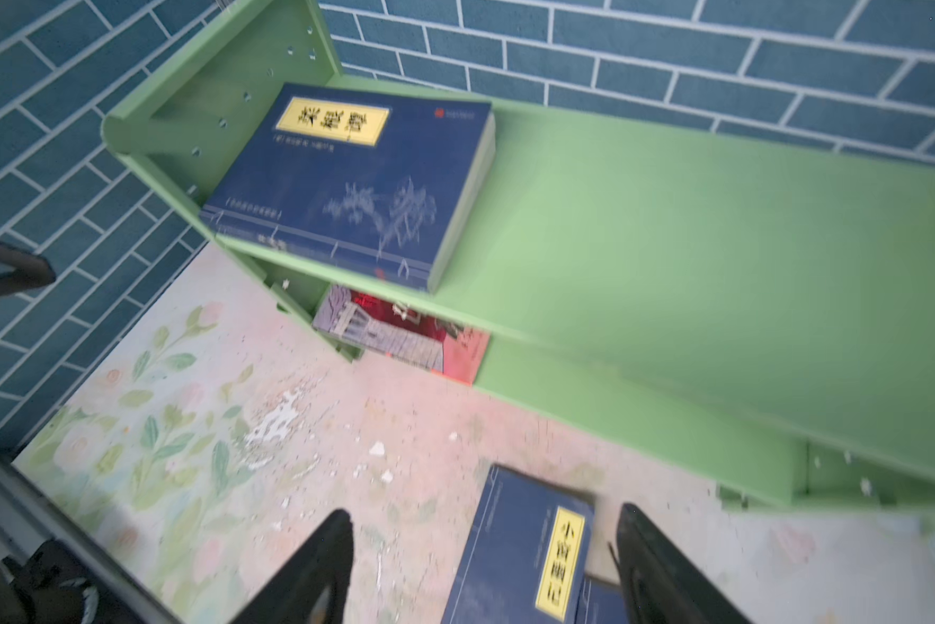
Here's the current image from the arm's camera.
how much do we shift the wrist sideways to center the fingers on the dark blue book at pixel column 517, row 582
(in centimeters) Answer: right 4
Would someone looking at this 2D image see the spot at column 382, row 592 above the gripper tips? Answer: no
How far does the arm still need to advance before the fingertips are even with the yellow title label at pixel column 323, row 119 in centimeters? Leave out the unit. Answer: 24
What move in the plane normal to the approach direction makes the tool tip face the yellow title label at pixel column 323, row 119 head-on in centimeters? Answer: left 11, up 9
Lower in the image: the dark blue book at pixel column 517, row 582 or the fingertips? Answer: the dark blue book at pixel column 517, row 582
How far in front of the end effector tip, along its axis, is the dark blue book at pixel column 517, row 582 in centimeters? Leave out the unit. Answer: 16
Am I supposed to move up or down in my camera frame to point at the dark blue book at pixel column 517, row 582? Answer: down
